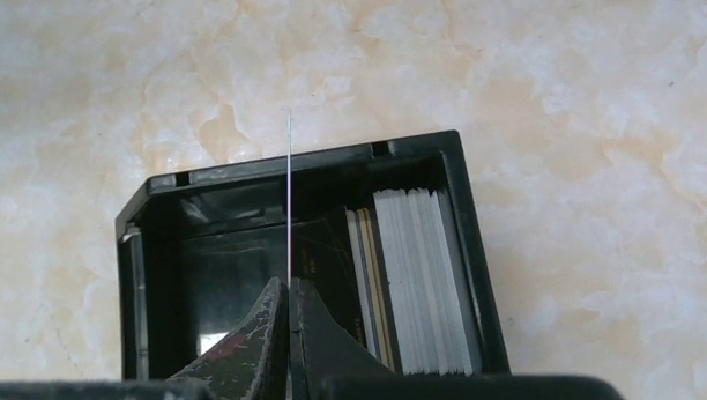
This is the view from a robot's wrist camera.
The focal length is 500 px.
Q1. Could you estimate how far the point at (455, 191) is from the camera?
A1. Approximately 216 mm

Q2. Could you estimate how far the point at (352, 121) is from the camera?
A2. Approximately 310 mm

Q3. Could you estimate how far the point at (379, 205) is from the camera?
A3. Approximately 237 mm

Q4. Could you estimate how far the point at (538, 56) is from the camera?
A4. Approximately 320 mm

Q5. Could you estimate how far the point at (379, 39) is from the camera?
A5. Approximately 326 mm

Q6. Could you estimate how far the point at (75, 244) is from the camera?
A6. Approximately 292 mm

